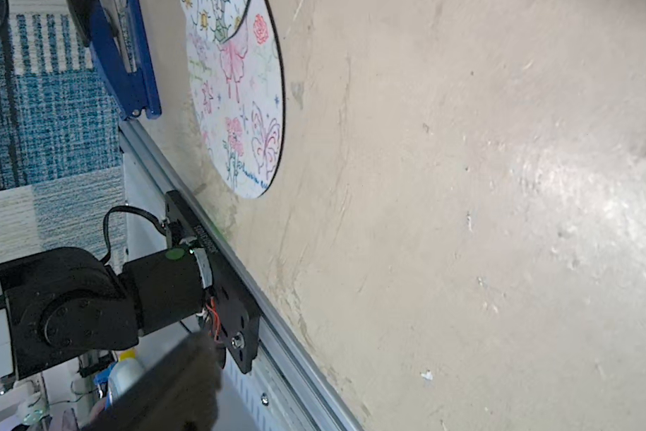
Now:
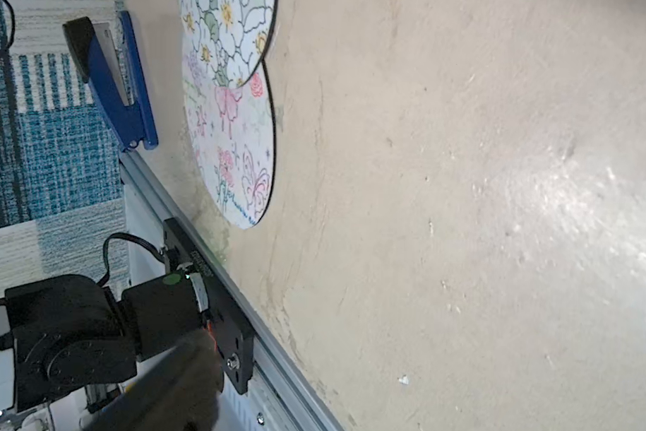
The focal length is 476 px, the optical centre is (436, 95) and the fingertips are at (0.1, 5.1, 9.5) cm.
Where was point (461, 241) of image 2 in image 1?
[504, 238]
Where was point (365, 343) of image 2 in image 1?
[385, 334]
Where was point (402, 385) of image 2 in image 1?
[425, 380]
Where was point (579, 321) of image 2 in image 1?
[641, 333]
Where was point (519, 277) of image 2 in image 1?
[571, 281]
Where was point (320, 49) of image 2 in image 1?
[351, 24]
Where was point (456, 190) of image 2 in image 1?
[502, 184]
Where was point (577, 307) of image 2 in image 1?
[639, 318]
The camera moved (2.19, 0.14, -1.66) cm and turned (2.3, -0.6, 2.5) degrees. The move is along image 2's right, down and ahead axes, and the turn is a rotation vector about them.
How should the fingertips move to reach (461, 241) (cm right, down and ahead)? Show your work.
Match in image 1: (504, 238)
Lens distortion: small
Without the rotation = (504, 238) rotated by (-2.3, 0.6, -2.5) degrees = (517, 256)
Disparity in x = 517 - 461 = 56 px
Pixels from centre = 517 - 436 = 81 px
Depth = (focal length * move right - pixels from centre * move ahead) / disparity = (476 * 2.19 - 81 * (-1.66)) / 56 = (1042.44 - (-134.46)) / 56 = 1176.9 / 56 = 21.0 cm
Right of the camera ~ 1.1 cm
Down from the camera ~ 6.0 cm
Offset = (right, down, depth) - fingertips = (1.1, 6.0, 21.0) - (0.1, 5.1, 9.5) = (1.0, 0.9, 11.5) cm
Between the fingers? no
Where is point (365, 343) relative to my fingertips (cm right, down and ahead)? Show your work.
Match in image 1: (385, 334)
Lens distortion: small
Without the rotation = (385, 334) rotated by (-2.3, 0.6, -2.5) degrees = (400, 360)
Disparity in x = 400 - 365 = 35 px
Pixels from centre = 400 - 436 = -36 px
Depth = (focal length * move right - pixels from centre * move ahead) / disparity = (476 * 2.19 - (-36) * (-1.66)) / 35 = (1042.44 - 59.76) / 35 = 982.68 / 35 = 28.1 cm
Right of the camera ~ -4.2 cm
Down from the camera ~ 13.6 cm
Offset = (right, down, depth) - fingertips = (-4.2, 13.6, 28.1) - (0.1, 5.1, 9.5) = (-4.3, 8.5, 18.6) cm
Between the fingers? no
